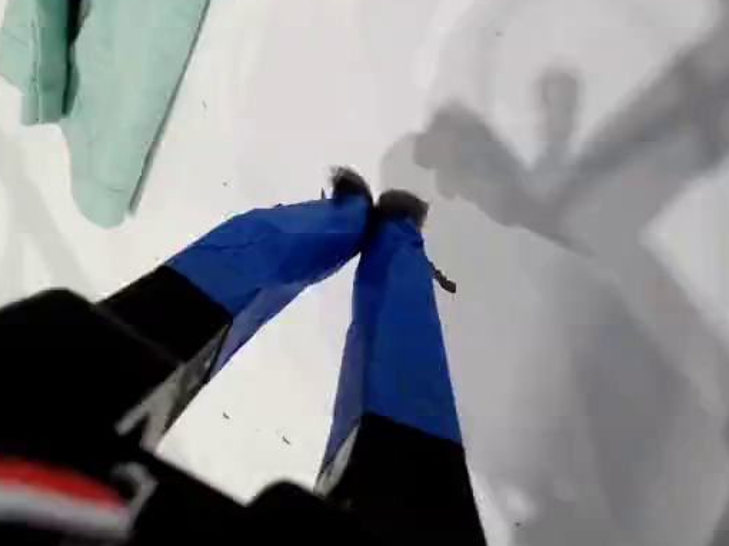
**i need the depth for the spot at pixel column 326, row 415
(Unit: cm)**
22.3

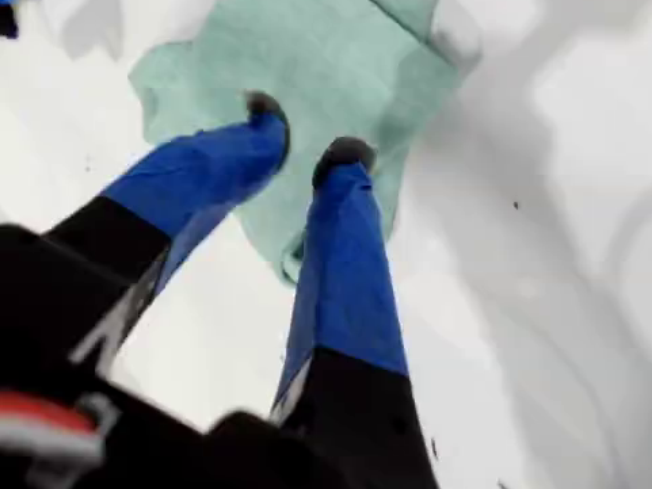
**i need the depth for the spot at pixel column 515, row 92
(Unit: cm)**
32.5

